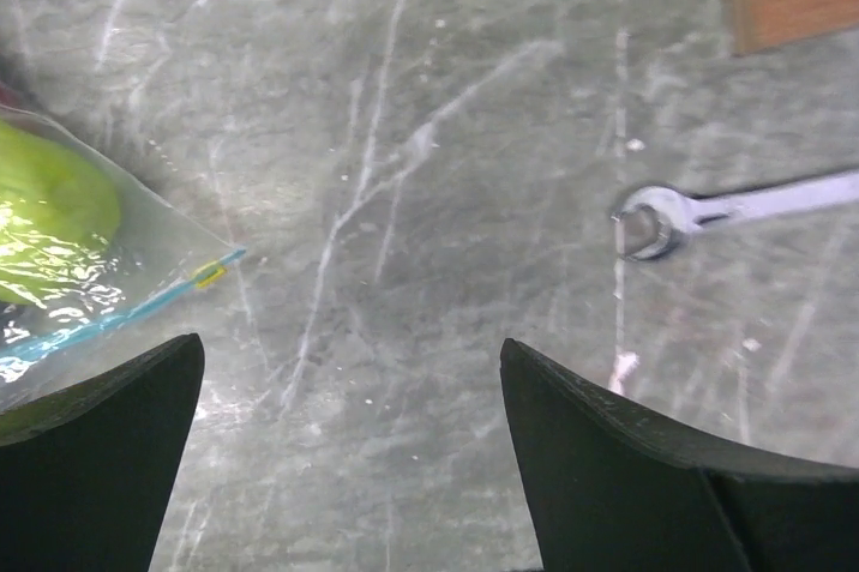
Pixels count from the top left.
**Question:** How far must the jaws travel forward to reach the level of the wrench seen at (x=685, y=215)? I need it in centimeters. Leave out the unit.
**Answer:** 13.7

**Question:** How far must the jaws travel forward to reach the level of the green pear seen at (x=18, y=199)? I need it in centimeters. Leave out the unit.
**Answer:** 6.9

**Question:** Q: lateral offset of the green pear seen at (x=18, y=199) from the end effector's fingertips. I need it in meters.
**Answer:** 0.130 to the left

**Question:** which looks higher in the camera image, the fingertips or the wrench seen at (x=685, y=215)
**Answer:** the wrench seen at (x=685, y=215)

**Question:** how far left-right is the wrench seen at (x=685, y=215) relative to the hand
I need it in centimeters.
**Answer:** 18.3 to the right

